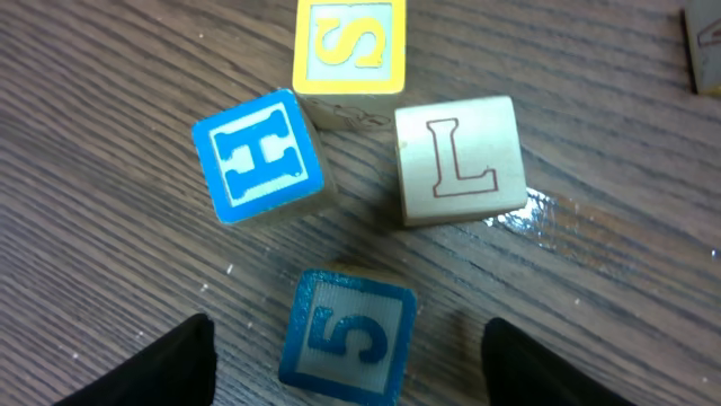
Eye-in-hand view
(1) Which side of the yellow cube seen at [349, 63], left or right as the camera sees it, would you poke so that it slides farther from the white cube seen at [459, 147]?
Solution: right
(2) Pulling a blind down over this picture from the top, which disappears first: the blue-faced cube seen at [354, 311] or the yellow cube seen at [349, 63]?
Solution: the yellow cube
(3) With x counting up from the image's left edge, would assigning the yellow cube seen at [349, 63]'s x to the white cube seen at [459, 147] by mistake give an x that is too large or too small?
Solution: too small
